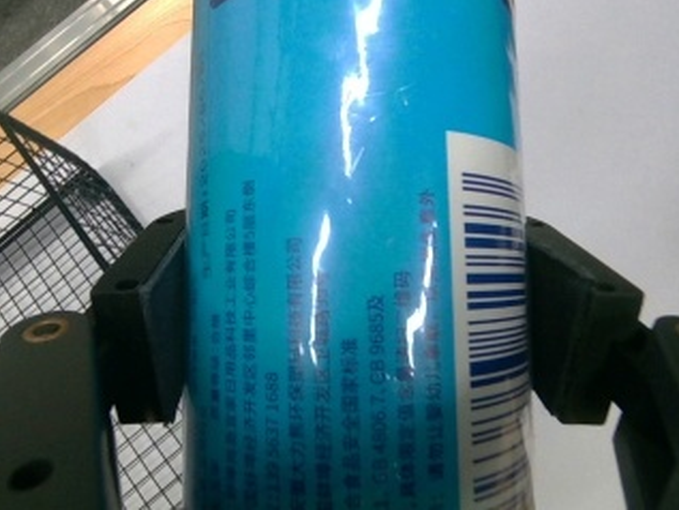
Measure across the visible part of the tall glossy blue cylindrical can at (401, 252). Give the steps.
Physical size ≈ 5.7 cm
Edges: (189, 252), (523, 252)
Apparent size = 523 - 189 = 334 px
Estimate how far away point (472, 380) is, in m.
0.07
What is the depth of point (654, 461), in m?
0.07
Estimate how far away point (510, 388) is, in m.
0.07
